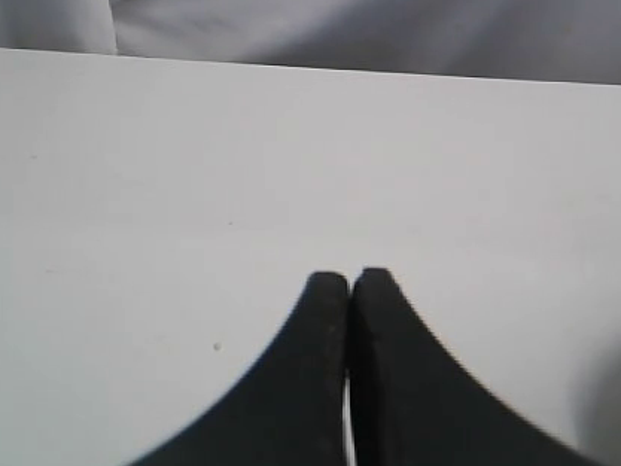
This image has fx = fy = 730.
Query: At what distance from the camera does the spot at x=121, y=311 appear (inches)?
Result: 16.0 in
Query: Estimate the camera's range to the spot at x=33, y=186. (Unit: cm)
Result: 49.4 cm
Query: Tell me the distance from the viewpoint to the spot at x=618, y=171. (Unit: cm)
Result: 52.1 cm
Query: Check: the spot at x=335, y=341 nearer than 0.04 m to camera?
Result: no
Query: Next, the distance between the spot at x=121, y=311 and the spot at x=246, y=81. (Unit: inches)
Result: 10.8 in
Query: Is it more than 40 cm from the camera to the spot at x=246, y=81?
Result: yes
